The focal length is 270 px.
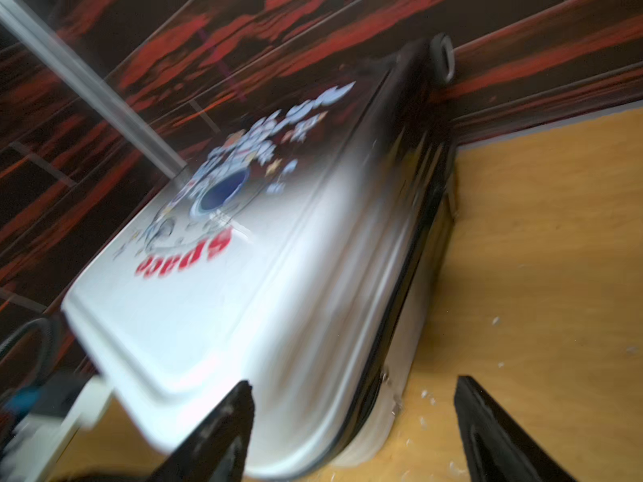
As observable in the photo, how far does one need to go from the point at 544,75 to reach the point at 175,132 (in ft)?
2.596

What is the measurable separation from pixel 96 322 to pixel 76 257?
1.800 ft

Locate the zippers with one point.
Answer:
(400, 317)

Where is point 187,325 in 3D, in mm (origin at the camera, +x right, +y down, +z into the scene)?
(-80, 47, 171)

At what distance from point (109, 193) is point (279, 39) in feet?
1.816

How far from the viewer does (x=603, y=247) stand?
0.912ft

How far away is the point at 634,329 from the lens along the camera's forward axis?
22.8 cm

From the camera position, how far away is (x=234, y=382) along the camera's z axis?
13.6 cm

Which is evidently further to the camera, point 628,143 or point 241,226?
point 628,143

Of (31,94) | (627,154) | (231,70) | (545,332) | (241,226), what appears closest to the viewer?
(241,226)

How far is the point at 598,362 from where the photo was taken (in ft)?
0.750

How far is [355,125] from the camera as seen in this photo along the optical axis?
8.45 inches

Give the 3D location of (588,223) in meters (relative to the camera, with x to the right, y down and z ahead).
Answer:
(0.322, -0.020, 0.299)

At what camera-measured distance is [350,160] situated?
7.52 inches

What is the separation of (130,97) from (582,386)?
944 millimetres

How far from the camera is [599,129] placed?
359 millimetres

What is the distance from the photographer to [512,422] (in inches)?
2.63

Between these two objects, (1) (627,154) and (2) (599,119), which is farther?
(2) (599,119)
